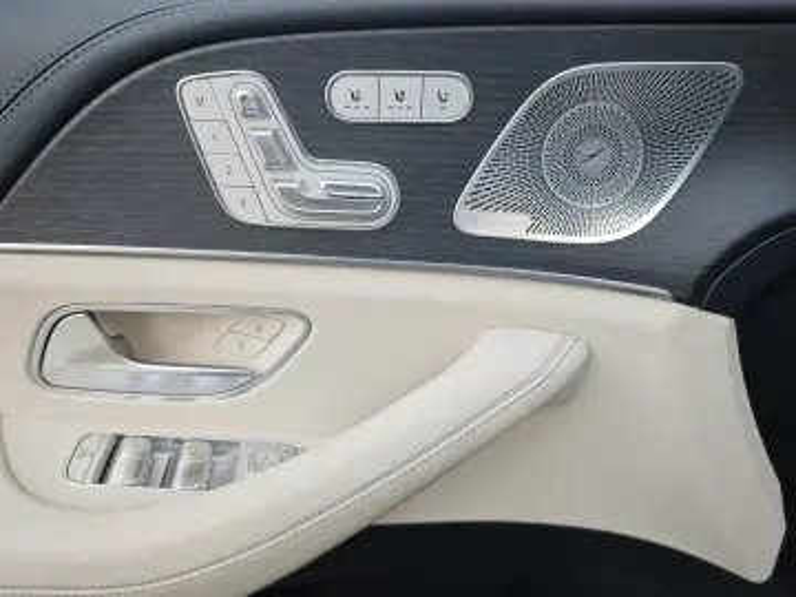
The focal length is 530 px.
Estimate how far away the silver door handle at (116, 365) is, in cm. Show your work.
Opposite edges: (42, 353), (254, 376)
True size ≈ 15.8 cm
Size in pixels = √((254 - 42)² + (376 - 353)²) = 213 px
Distance = focal length · true size / size in pixels = 530 · 15.8 / 213 = 39.3 cm
